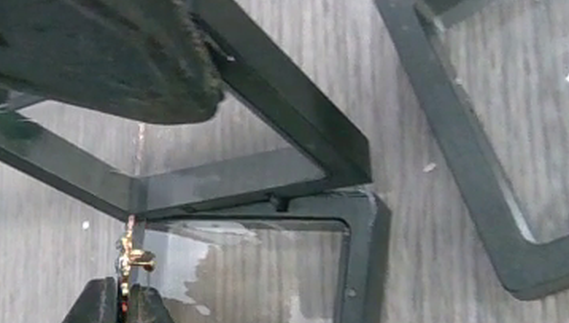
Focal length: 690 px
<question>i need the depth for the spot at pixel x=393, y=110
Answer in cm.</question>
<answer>about 17.0 cm</answer>
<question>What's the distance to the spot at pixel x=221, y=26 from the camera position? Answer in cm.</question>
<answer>about 10.4 cm</answer>
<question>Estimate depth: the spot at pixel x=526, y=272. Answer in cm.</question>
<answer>about 13.0 cm</answer>
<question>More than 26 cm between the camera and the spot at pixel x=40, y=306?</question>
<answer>no</answer>
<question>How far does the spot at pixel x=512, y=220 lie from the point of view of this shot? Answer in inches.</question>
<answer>about 5.3 in</answer>
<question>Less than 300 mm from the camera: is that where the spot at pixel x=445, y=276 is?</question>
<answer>yes</answer>
